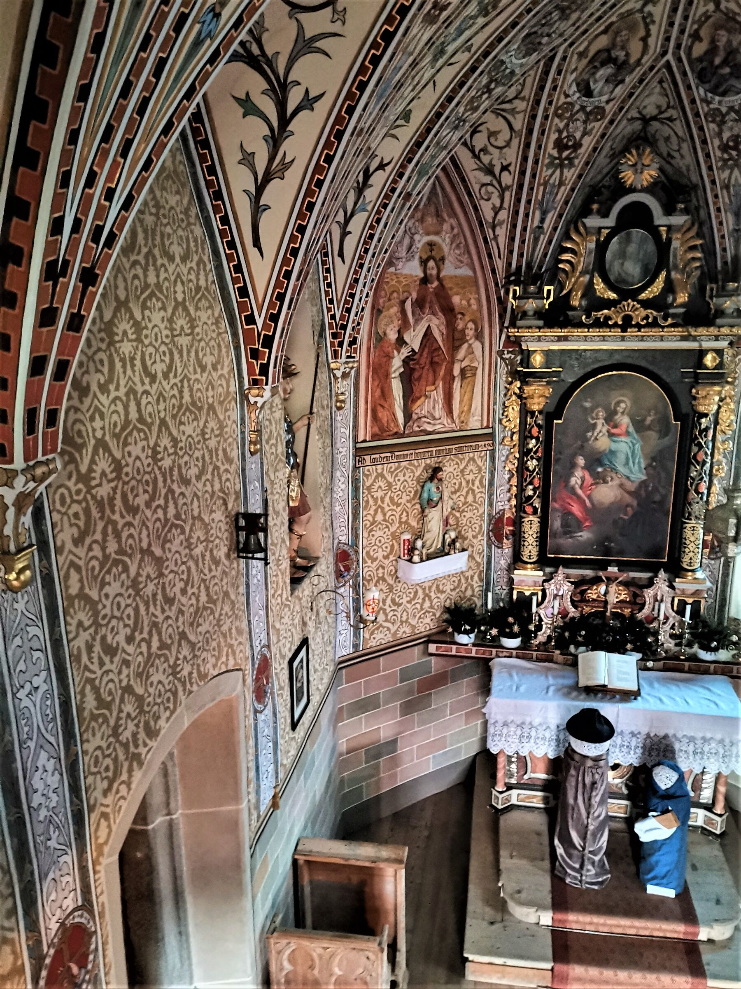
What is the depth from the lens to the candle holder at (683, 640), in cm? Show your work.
Edge pixels: (682, 617), (683, 659)
Actual size across the line of sight ≈ 31.5 cm
Apparent size = √((683 - 682)² + (659 - 617)²) = 42 px
Focal length ≈ 770 px
Distance = focal length · actual size / apparent size = 770 · 31.5 / 42 = 577.5 cm
